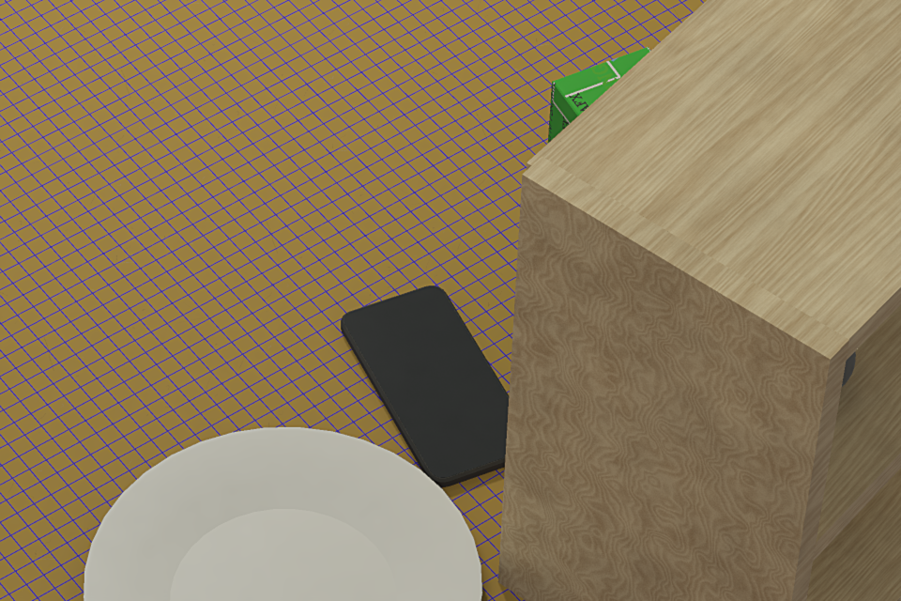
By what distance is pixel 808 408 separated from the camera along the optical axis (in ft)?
6.00

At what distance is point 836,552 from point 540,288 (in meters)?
0.31

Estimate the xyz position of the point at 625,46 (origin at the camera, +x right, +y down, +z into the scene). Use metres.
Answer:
(0.115, -0.167, 2.420)

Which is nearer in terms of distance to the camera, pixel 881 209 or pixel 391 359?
pixel 881 209

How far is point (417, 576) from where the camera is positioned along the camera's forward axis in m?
2.12

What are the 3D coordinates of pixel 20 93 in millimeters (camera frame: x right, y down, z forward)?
(-278, -134, 2377)

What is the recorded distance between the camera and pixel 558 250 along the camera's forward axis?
1.89m

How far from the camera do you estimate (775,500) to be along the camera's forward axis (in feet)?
6.22

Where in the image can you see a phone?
[433,382]

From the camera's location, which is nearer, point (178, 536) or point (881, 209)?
point (881, 209)

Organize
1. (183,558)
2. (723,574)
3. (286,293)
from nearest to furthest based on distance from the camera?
(723,574) < (183,558) < (286,293)

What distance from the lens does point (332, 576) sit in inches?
83.58

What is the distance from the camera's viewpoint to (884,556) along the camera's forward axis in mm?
2127

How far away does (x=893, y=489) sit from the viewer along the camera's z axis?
216.0 cm

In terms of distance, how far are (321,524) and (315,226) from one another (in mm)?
239

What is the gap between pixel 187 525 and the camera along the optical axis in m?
2.14

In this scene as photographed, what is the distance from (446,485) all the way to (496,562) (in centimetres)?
6.1

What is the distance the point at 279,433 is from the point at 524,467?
0.647ft
